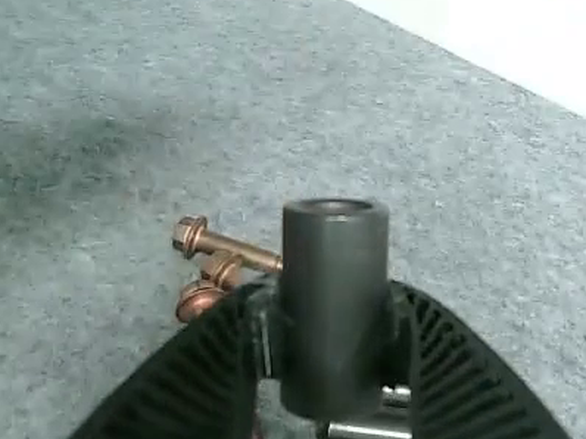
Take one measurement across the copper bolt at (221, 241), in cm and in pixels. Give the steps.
Physical span ≈ 4.2 cm
Opposite edges: (175, 234), (270, 250)
Span in the image = √((270 - 175)² + (250 - 234)²) = 96 px
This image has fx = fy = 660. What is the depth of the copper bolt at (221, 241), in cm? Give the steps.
Depth = focal length · physical span / span in the image = 660 · 4.2 / 96 = 28.9 cm
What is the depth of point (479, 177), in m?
0.39
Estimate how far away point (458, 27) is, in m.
0.53
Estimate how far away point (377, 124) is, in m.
0.42
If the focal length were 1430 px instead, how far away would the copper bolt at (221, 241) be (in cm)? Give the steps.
Depth = focal length · physical span / span in the image = 1430 · 4.2 / 96 = 62.6 cm
